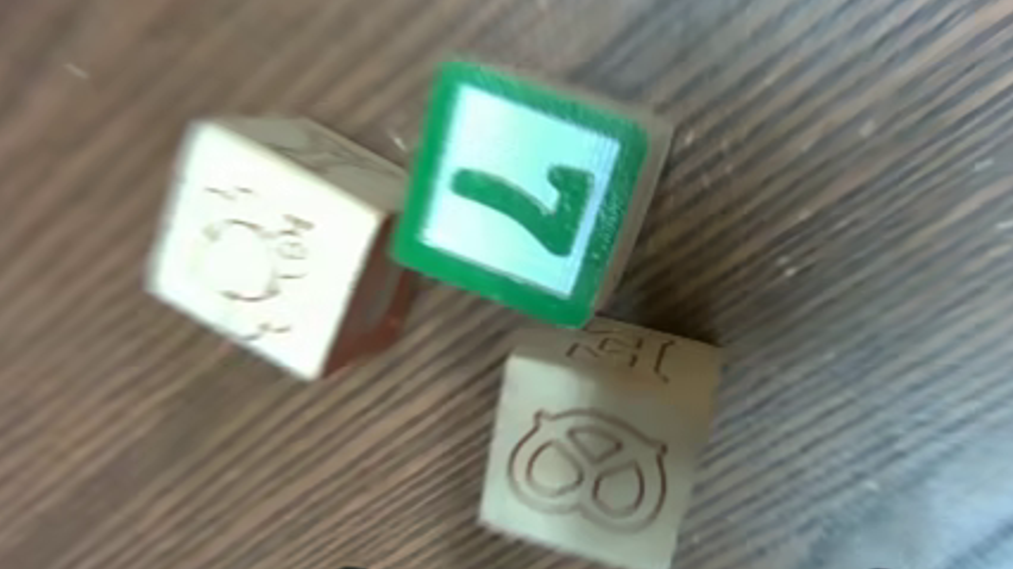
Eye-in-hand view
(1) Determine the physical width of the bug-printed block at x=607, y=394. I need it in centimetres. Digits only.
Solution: 3.0
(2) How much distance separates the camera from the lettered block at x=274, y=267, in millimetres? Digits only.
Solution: 113
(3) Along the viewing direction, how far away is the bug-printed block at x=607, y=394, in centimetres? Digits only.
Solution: 10.9
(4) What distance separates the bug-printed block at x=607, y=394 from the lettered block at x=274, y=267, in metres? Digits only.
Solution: 0.052
